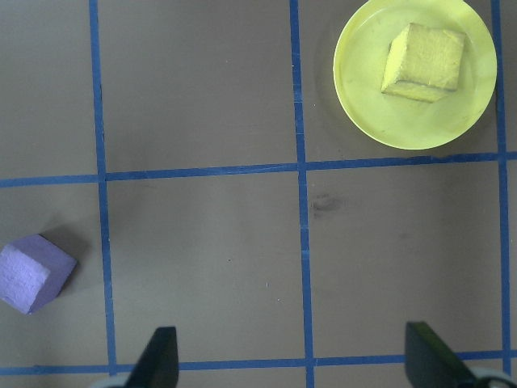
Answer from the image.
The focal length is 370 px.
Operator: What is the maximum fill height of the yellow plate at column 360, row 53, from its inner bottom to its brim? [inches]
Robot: 0.5 inches
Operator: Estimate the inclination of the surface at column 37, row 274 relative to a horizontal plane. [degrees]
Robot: 3°
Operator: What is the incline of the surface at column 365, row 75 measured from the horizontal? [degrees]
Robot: 2°
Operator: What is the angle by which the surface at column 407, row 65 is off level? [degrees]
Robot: 1°
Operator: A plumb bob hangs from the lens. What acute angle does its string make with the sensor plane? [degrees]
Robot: 86°
